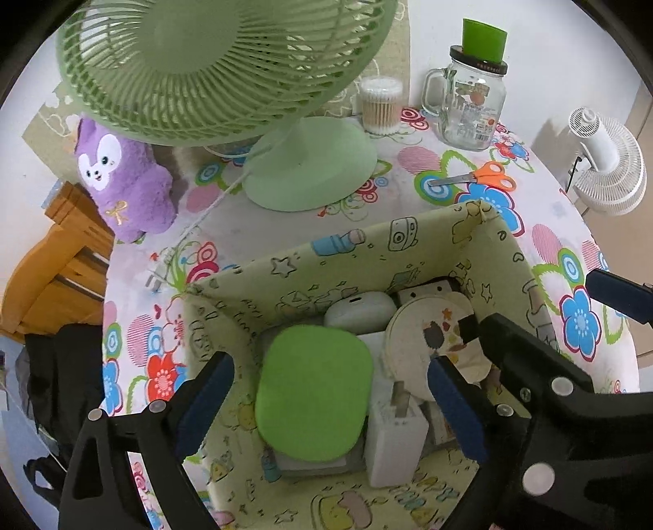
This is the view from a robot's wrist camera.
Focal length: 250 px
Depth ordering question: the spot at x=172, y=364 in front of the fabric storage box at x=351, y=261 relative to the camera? No.
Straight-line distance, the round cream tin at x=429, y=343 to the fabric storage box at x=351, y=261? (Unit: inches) About 2.9 in apart.
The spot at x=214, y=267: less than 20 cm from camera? No.
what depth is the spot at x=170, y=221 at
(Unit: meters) Approximately 0.289 m.
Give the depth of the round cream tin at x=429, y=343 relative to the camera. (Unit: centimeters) Depth: 15.1 cm.
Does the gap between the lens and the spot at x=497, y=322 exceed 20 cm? No.
